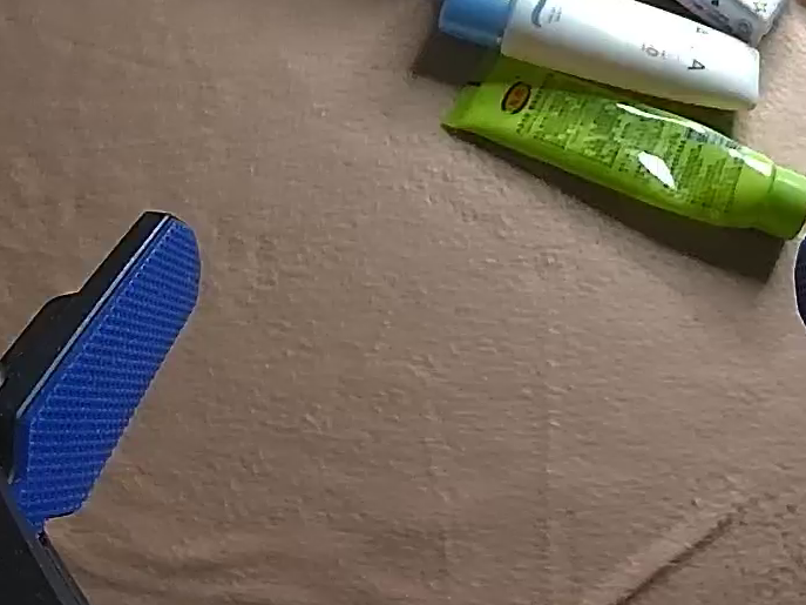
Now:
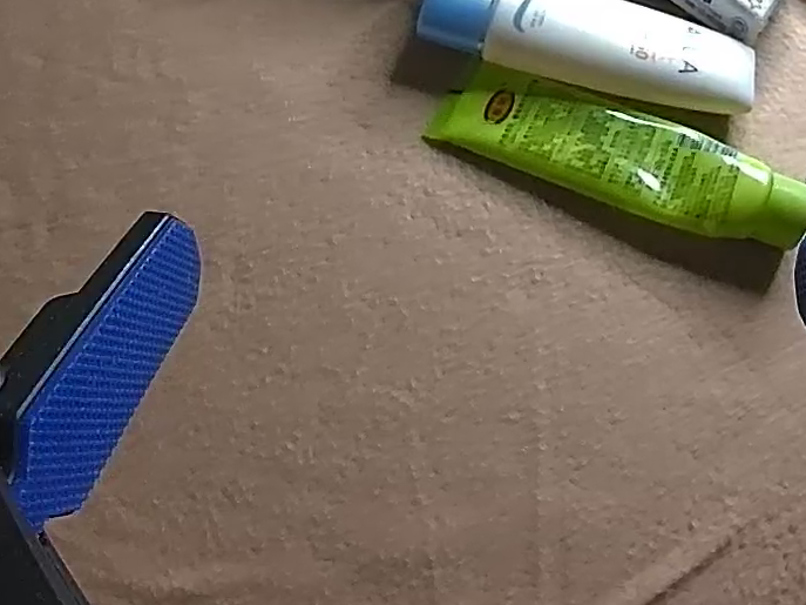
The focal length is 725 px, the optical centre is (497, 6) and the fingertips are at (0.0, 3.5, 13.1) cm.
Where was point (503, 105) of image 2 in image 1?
[520, 96]
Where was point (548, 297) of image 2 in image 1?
[560, 280]
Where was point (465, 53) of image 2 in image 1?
[484, 47]
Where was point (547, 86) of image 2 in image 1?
[561, 80]
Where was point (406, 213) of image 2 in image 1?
[426, 197]
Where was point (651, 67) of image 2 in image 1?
[661, 64]
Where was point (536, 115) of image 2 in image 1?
[551, 107]
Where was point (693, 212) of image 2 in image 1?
[699, 201]
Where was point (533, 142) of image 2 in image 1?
[548, 132]
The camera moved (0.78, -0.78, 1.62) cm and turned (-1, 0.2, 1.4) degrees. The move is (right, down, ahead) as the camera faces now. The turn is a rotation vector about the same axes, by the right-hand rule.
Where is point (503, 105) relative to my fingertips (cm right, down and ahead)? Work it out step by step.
Match in image 1: (520, 96)
Lens distortion: small
Corrected for the turn = (520, 96) rotated by (1, -0.2, -1.4) degrees = (519, 83)
Parallax in y = 83 - 105 = -22 px
Pixels from centre = 83 - 6 = 77 px
Depth = (focal length · move down - pixels from centre · move ahead) / parallax = (725 · (-0.78) - 77 · 1.62) / (-22) = (-565.5 - 124.74) / (-22) = -690.24 / (-22) = 31.4 cm
Right of the camera = (x - centre x) · depth / focal length = (503 - 497) · 31.4 / 725 = 0.3 cm
Down from the camera = (y - centre y) · depth / focal length = (105 - 6) · 31.4 / 725 = 4.3 cm
From the fingertips = (right, down, depth) - fingertips = (0.3, 4.3, 31.4) - (0.0, 3.5, 13.1) = (0.3, 0.8, 18.3) cm
Between the fingers? no
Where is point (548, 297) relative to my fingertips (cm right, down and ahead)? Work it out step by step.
Match in image 1: (560, 280)
Lens distortion: too large to triangulate
Depth by eye ≈ 26.7 cm
Right of the camera ≈ 2.0 cm
Down from the camera ≈ 11.4 cm
From the fingertips = (right, down, depth) - fingertips = (2.0, 11.4, 26.7) - (0.0, 3.5, 13.1) = (2.0, 7.9, 13.6) cm
Between the fingers? no
